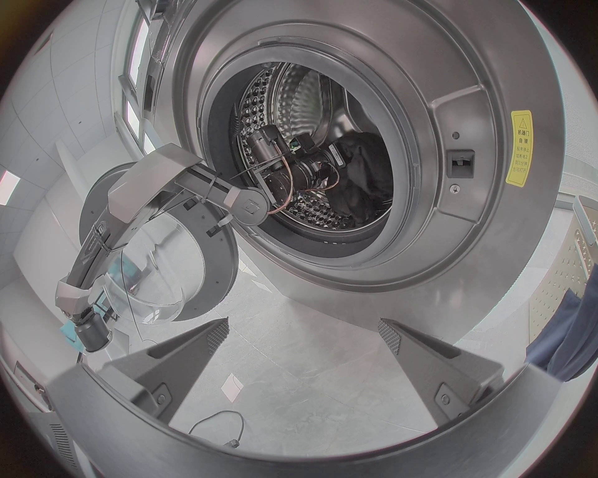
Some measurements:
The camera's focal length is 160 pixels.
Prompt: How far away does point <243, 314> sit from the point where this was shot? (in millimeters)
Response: 677 millimetres

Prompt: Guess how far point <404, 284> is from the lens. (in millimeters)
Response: 204 millimetres

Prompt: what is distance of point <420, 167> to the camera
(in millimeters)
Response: 102 millimetres

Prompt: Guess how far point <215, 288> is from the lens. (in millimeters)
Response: 397 millimetres

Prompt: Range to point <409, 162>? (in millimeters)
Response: 104 millimetres

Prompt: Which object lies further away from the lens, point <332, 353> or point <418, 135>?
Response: Point <332, 353>

